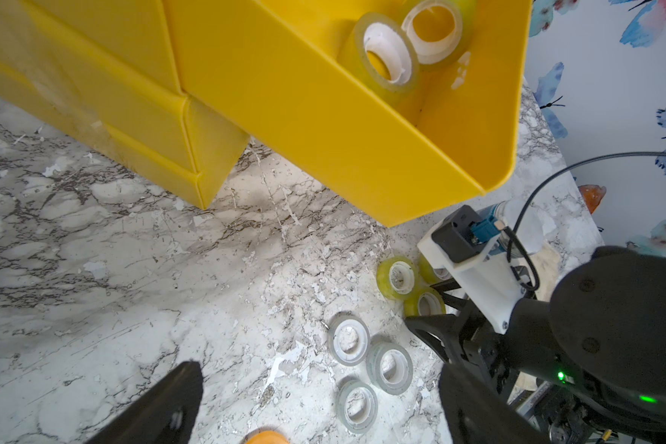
> Find the offset of the yellow-green tape roll at (x=378, y=36) from the fingertip point, expressed in the gripper frame.
Right 1.3 in, up 4.5 in, forward 4.6 in
